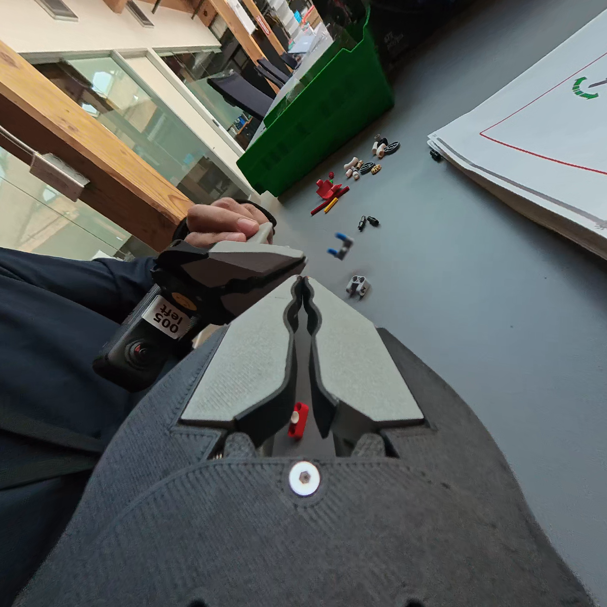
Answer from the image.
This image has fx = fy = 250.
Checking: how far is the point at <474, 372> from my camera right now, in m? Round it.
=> 0.13
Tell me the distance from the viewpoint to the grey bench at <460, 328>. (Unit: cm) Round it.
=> 14
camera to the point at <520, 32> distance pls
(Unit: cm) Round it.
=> 27
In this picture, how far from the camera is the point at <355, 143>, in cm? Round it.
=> 41
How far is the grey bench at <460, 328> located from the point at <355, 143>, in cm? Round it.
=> 38
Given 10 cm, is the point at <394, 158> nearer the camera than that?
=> no
